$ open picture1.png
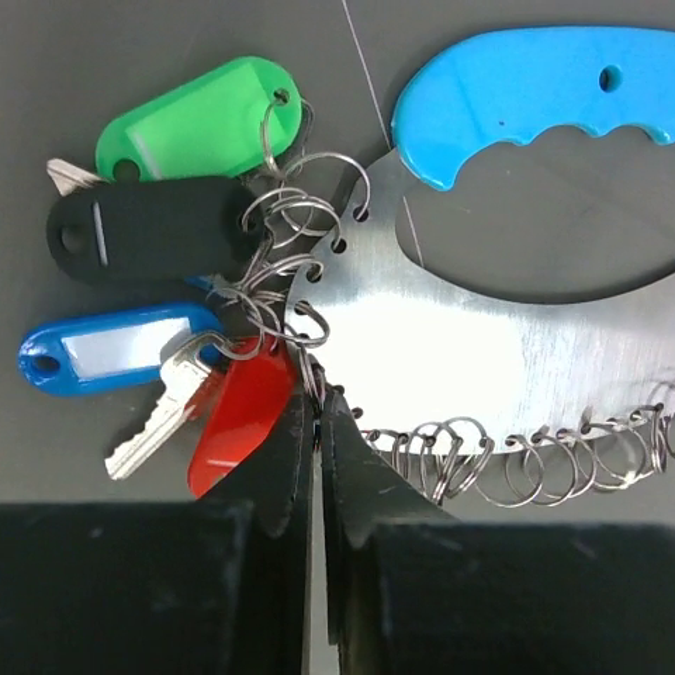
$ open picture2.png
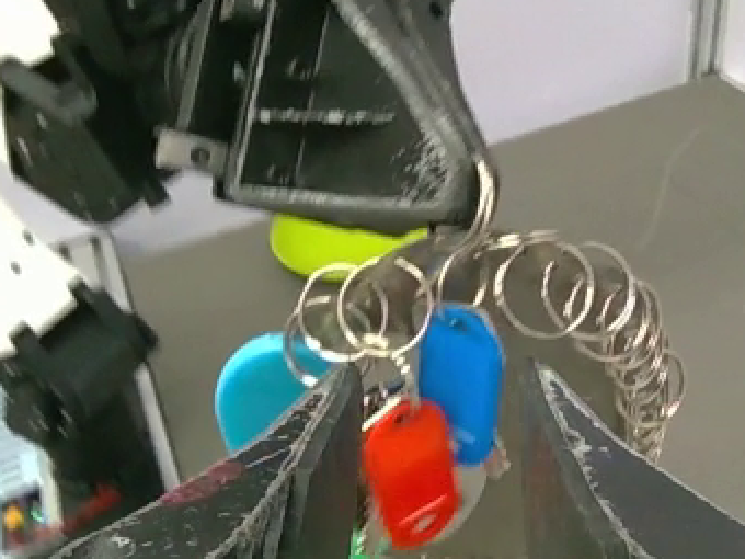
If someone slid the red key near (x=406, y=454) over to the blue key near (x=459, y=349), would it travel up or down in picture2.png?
up

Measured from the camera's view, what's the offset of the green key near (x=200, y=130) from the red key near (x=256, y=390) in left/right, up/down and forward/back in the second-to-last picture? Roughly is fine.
left by 11 millimetres / up by 59 millimetres / back by 18 millimetres

